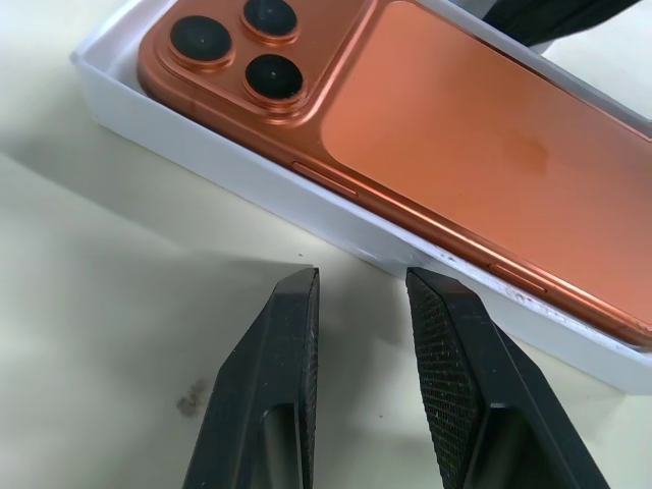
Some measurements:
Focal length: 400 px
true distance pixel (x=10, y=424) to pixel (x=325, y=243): 3.0 in
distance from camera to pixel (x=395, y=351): 4.0 in
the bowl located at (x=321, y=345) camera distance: no bowl in view
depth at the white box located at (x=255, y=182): 4.0 in
